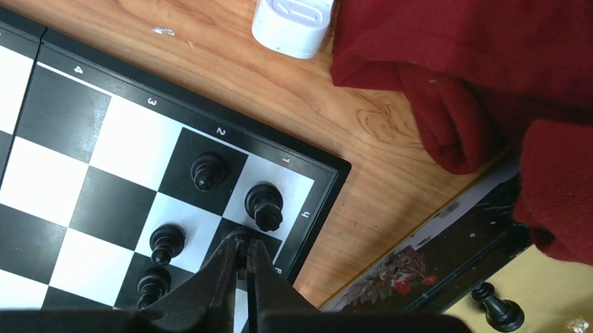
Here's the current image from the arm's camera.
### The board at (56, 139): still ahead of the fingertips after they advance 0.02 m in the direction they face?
yes

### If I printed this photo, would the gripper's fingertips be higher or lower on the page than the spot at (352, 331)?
higher

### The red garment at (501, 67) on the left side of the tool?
no

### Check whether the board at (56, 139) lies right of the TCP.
no

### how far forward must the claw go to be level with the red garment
0.031 m

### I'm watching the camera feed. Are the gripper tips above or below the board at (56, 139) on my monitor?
below

